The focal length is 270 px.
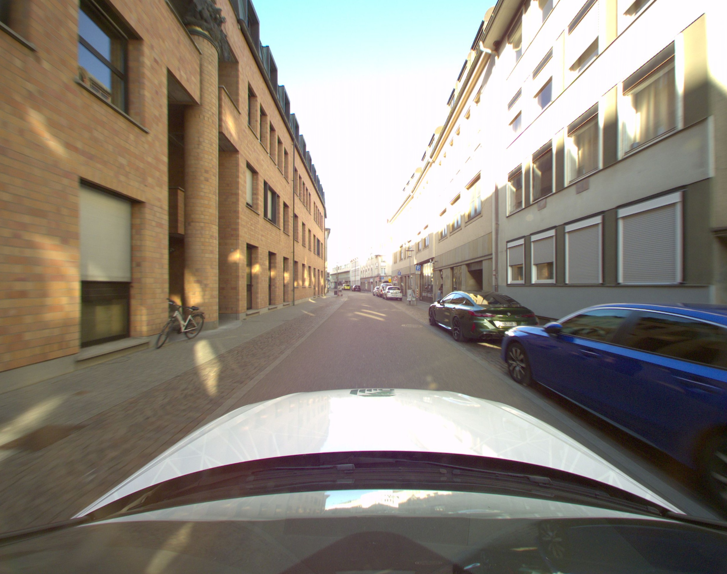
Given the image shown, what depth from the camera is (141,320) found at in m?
6.45

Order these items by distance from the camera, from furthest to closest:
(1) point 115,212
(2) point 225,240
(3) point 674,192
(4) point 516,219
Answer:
(2) point 225,240 → (4) point 516,219 → (1) point 115,212 → (3) point 674,192

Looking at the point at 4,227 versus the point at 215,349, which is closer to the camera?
the point at 4,227

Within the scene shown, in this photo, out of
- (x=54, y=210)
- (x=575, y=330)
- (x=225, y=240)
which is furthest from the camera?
(x=225, y=240)

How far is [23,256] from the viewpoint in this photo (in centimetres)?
404

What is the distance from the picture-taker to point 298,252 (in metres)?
22.8

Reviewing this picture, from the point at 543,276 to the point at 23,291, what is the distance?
11.7 m

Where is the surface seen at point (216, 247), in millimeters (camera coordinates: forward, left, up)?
(9395, 5262, 1293)

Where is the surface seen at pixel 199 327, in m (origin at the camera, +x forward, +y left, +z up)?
(7.84, 4.87, -1.19)

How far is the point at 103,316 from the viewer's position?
19.4ft

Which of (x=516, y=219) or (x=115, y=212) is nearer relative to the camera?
(x=115, y=212)

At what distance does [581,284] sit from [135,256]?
11.1m

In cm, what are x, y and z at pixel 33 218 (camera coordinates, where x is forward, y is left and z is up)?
(419, 516, 102)

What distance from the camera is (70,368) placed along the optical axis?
4.71 m

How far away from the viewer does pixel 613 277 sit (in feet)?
20.2

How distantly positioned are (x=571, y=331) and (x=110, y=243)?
27.9ft

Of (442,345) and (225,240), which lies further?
(225,240)

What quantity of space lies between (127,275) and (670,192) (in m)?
11.2

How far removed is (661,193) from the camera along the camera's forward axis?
16.7 ft

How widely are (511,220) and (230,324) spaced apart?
37.6ft

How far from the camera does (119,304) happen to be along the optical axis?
6380 mm

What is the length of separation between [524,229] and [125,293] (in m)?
11.8

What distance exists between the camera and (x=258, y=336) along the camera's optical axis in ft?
27.8
